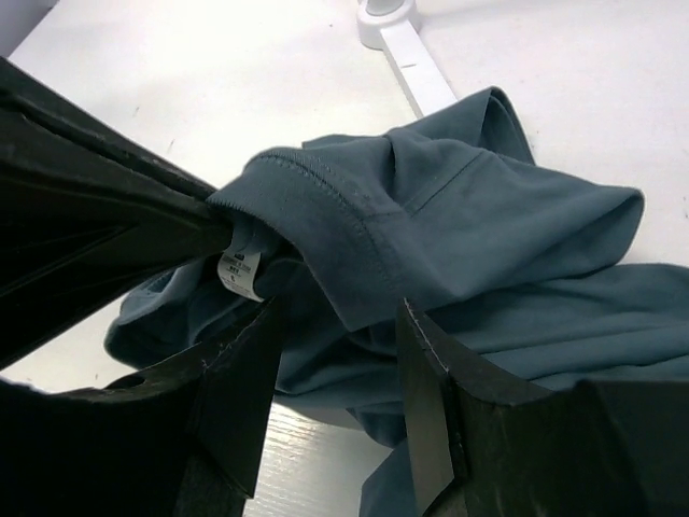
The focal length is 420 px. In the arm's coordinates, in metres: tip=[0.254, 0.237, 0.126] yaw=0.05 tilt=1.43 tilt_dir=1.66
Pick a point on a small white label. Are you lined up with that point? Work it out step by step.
Small white label: pixel (238, 268)
Where the gripper would land, going straight down: (357, 335)
Error right in the image ≈ -0.038 m
Error up in the image ≈ 0.018 m
Image right, in the arm's axes = (cos(yaw), sin(yaw)) = (cos(0.05), sin(0.05)) = (0.999, 0.050)
Image up, in the arm's axes = (-sin(yaw), cos(yaw)) = (-0.050, 0.999)
Move = error right * image right + error up * image up = -0.038 * (0.999, 0.050) + 0.018 * (-0.050, 0.999) = (-0.039, 0.016) m
Goal = tip + move = (0.254, 0.237) + (-0.039, 0.016) = (0.215, 0.253) m
Distance to move = sqrt((-0.039)^2 + 0.016^2) = 0.042 m
Lined up (within 0.02 m)? 0.042 >= 0.02, so no
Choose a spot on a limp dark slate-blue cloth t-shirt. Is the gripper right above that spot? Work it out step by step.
Limp dark slate-blue cloth t-shirt: pixel (436, 212)
Where the gripper would land, going straight down: (357, 335)
Error right in the image ≈ 0.037 m
Error up in the image ≈ 0.056 m
Image right, in the arm's axes = (cos(yaw), sin(yaw)) = (cos(0.05), sin(0.05)) = (0.999, 0.050)
Image up, in the arm's axes = (-sin(yaw), cos(yaw)) = (-0.050, 0.999)
Move = error right * image right + error up * image up = 0.037 * (0.999, 0.050) + 0.056 * (-0.050, 0.999) = (0.034, 0.058) m
Goal = tip + move = (0.254, 0.237) + (0.034, 0.058) = (0.288, 0.295) m
Distance to move = sqrt(0.034^2 + 0.058^2) = 0.067 m
Lined up (within 0.02 m)? 0.067 >= 0.02, so no
